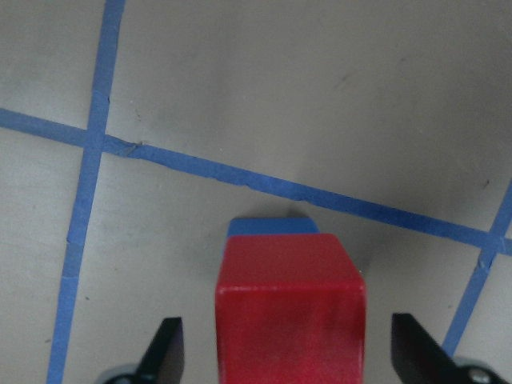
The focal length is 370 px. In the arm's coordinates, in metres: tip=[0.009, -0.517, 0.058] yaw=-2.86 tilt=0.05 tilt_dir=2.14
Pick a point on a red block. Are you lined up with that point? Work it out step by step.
Red block: pixel (290, 309)
Going straight down, the gripper lands at: (285, 325)
Gap right in the picture ~ -0.001 m
Gap up in the picture ~ 0.025 m
Picture right, in the arm's axes = (cos(yaw), sin(yaw)) = (cos(-2.86), sin(-2.86)) = (-0.961, -0.278)
Picture up, in the arm's axes = (-sin(yaw), cos(yaw)) = (0.278, -0.961)
Move = gap right * picture right + gap up * picture up = -0.001 * (-0.961, -0.278) + 0.025 * (0.278, -0.961) = (0.008, -0.024) m
New position = tip + move = (0.009, -0.517) + (0.008, -0.024) = (0.017, -0.541) m
Distance to move = sqrt(0.008**2 + (-0.024)**2) = 0.025 m
Lined up (within 0.02 m)? 0.025 >= 0.02, so no
